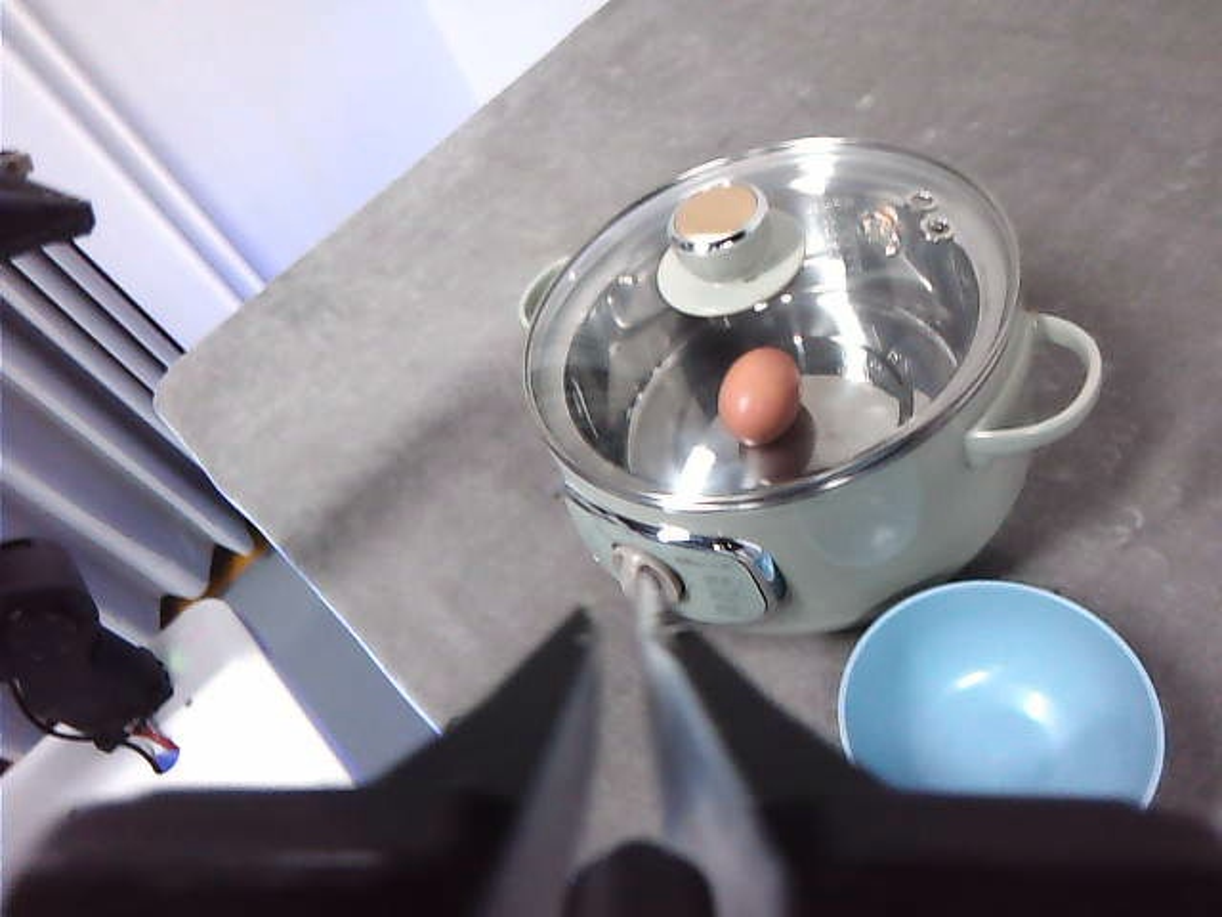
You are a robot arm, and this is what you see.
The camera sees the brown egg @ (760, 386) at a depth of 438 mm.
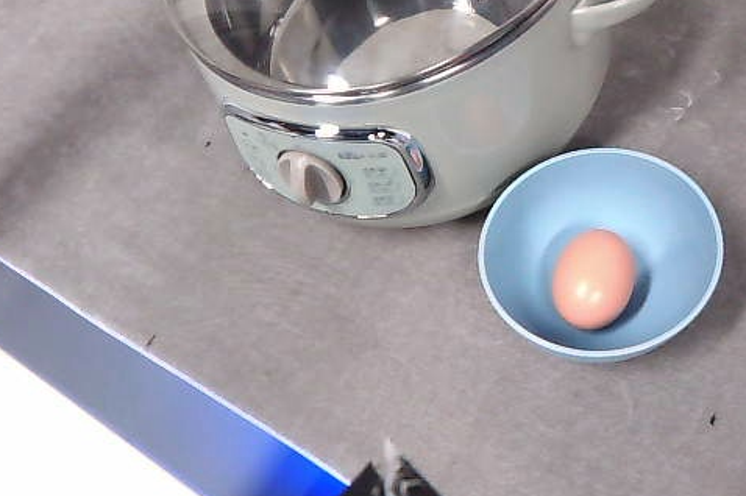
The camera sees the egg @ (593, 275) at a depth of 375 mm.
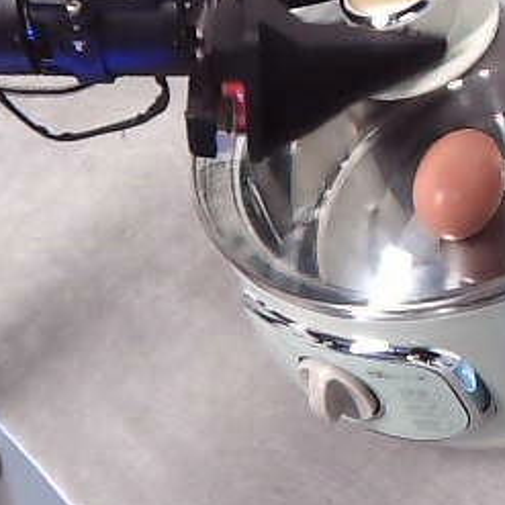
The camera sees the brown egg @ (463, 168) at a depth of 420 mm.
